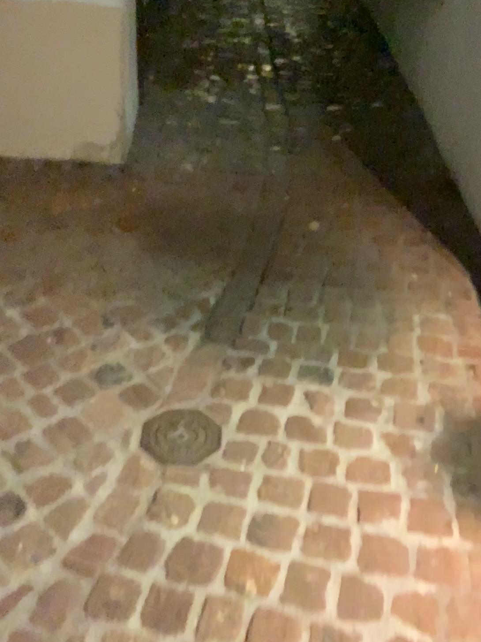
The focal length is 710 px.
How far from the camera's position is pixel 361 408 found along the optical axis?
5.94 feet

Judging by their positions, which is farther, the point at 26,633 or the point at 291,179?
the point at 291,179

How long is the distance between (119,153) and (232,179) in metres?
0.47

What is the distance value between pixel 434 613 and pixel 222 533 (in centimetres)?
45

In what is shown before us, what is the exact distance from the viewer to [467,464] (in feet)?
5.44

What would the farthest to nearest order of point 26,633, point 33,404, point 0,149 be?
1. point 0,149
2. point 33,404
3. point 26,633

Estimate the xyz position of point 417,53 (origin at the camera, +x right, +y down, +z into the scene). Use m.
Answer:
(0.95, -1.43, 3.81)

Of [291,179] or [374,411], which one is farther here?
[291,179]

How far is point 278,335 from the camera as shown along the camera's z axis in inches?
81.6

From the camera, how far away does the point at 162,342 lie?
6.61ft

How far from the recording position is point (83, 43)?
263 centimetres

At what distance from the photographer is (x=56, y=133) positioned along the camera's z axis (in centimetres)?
277

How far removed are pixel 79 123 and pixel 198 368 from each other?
133 centimetres

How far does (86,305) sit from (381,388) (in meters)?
0.89

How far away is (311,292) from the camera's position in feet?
7.47

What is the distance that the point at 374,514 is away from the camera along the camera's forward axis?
1.52m

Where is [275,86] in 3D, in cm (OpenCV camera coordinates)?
(20, -132, 404)

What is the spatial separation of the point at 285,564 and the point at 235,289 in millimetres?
1056

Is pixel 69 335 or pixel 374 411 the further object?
pixel 69 335

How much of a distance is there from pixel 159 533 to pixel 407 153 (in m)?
2.40

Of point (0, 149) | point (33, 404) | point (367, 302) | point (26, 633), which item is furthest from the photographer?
point (0, 149)

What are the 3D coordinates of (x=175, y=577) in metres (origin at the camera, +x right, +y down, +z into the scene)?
(-0.13, 0.50, 1.38)

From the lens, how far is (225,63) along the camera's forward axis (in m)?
4.35
